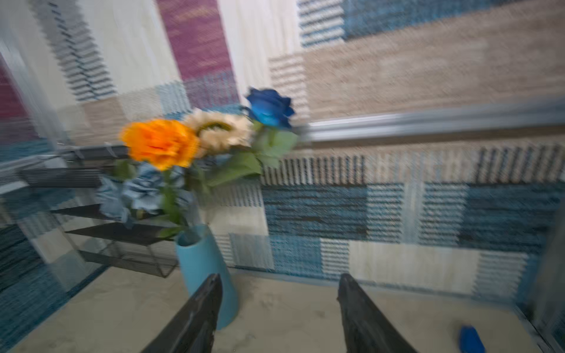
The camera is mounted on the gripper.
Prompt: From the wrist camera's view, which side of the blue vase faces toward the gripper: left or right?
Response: right

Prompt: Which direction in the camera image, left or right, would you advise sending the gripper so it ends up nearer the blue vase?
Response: left

